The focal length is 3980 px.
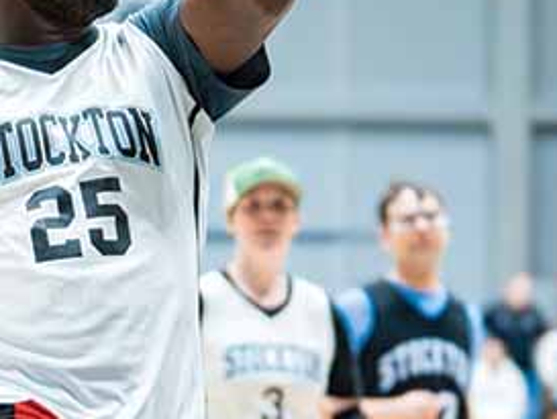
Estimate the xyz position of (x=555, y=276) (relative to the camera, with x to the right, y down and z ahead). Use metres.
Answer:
(2.96, 0.72, 42.53)

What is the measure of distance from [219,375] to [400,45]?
96.2ft

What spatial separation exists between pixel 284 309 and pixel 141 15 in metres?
6.07

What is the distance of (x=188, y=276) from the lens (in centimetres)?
714

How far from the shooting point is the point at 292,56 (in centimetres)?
4221

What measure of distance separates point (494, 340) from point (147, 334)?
28.2 metres

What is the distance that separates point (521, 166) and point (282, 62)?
276 centimetres

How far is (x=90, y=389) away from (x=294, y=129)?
35.2 meters

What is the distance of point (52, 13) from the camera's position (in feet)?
24.1

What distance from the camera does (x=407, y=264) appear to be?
1458cm

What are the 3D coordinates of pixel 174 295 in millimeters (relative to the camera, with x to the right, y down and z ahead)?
(-183, 151, 7023)

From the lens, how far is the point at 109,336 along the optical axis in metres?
6.80

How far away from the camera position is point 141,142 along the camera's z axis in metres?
7.09

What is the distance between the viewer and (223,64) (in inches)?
290

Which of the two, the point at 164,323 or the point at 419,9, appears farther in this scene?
the point at 419,9

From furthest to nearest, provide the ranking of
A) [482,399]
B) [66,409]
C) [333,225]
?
1. [333,225]
2. [482,399]
3. [66,409]

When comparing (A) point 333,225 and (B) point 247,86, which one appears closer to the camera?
(B) point 247,86

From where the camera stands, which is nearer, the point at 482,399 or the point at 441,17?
the point at 482,399

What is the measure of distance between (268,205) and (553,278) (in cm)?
2880

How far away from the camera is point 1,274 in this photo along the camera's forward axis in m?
6.83

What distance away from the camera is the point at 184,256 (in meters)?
7.14

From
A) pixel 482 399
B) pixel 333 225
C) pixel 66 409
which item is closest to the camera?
pixel 66 409

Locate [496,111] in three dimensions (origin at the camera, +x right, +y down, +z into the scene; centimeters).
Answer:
(231, -104, 4216)
